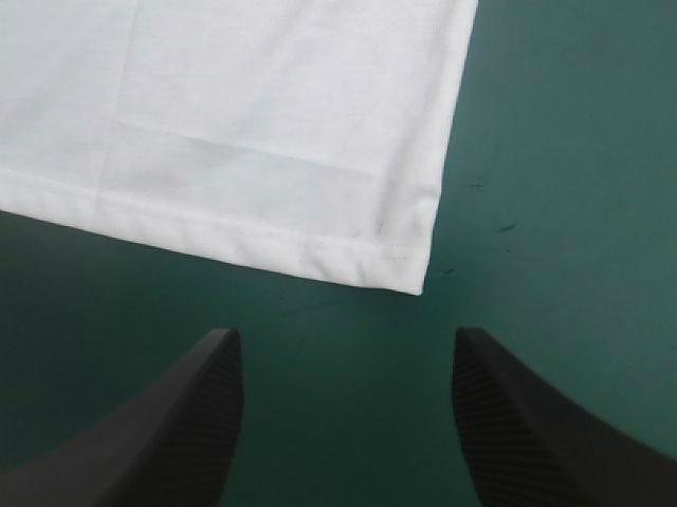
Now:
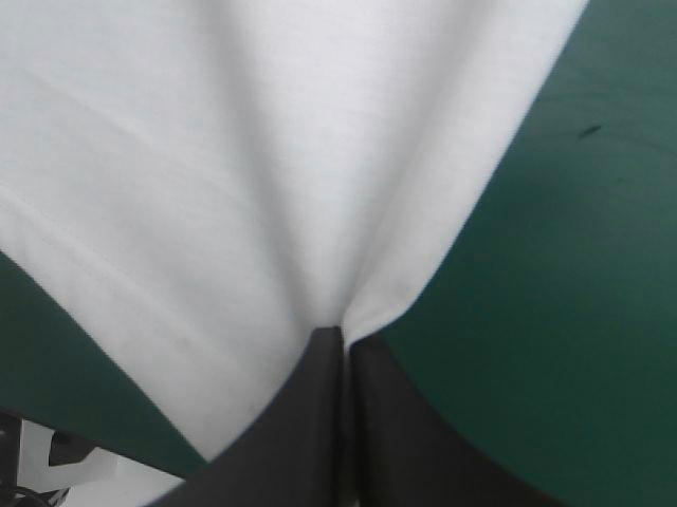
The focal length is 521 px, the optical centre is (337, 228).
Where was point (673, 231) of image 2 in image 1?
[509, 335]
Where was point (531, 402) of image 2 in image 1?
[435, 465]
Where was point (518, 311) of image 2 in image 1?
[420, 392]
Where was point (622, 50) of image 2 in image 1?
[462, 226]
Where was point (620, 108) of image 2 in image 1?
[466, 259]
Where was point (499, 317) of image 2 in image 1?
[408, 397]
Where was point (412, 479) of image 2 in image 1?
on the gripper
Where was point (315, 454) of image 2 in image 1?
on the gripper
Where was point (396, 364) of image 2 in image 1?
on the gripper
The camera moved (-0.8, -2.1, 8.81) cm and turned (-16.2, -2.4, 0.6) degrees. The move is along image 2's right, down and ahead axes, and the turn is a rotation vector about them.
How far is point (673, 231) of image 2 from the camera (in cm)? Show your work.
Match in image 1: (509, 335)
Lens distortion: small
Without the rotation = (509, 335) rotated by (16.2, 2.4, -0.6) degrees = (531, 185)
Shift in x = 531 - 673 = -142 px
Pixels from centre = 531 - 337 = 194 px
Depth = (focal length * move right - pixels from centre * move ahead) / shift = (521 * (-0.8) - 194 * 8.81) / (-142) = (-416.8 - 1709.14) / (-142) = -2125.94 / (-142) = 15.0 cm
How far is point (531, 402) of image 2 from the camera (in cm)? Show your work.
Match in image 1: (435, 465)
Lens distortion: small
Without the rotation = (435, 465) rotated by (16.2, 2.4, -0.6) degrees = (451, 304)
Shift in y = 304 - 402 = -98 px
Pixels from centre = 304 - 228 = 76 px
Depth = (focal length * move down - pixels from centre * move ahead) / shift = (521 * (-2.1) - 76 * 8.81) / (-98) = (-1094.1 - 669.56) / (-98) = -1763.66 / (-98) = 18.0 cm
